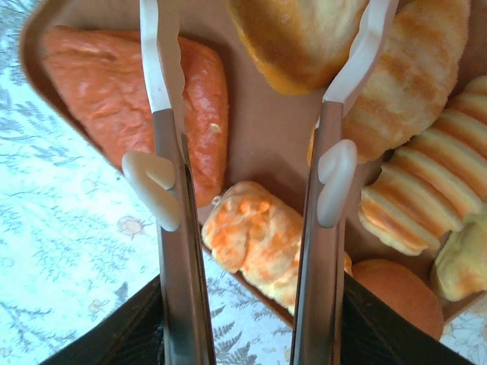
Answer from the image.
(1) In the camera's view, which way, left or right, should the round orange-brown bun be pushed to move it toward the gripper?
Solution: left
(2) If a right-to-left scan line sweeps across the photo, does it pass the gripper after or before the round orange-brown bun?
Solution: after
